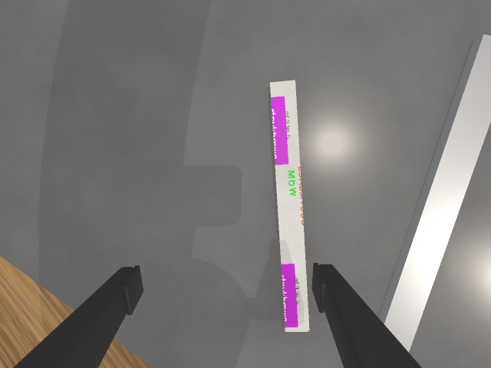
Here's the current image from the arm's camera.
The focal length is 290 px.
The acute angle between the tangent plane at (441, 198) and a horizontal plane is 0 degrees.
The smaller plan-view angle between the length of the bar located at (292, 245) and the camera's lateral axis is 86 degrees.
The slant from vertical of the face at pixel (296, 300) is 90 degrees.
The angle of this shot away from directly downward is 7 degrees.
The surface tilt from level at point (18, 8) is 0 degrees.
